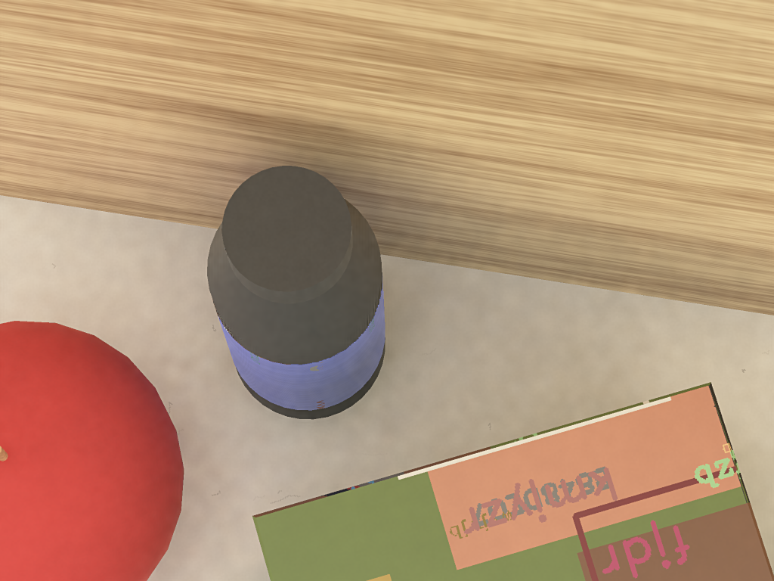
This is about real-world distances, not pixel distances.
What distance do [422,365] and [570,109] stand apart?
0.563 ft

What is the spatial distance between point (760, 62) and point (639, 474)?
153 millimetres

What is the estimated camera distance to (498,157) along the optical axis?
63.2 centimetres

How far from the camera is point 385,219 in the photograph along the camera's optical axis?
70.8cm

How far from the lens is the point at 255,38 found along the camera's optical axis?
571 millimetres

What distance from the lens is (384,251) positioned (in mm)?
745

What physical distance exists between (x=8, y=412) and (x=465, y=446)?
0.138 meters

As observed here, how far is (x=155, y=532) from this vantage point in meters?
0.680

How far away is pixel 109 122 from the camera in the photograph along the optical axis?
65.8 centimetres

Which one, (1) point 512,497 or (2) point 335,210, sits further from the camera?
(1) point 512,497

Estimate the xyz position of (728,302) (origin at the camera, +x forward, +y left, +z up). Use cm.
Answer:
(73.8, -9.5, -0.3)

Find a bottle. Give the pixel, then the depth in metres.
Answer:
(298, 293), 0.613 metres

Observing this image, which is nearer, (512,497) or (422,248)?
(512,497)

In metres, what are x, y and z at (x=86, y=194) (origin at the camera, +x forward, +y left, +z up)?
(0.737, 0.083, 0.027)

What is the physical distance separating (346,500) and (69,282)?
13.5cm

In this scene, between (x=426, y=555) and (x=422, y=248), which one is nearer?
(x=426, y=555)

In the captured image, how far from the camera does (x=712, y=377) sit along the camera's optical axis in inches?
29.16

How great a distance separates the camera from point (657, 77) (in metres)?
0.553
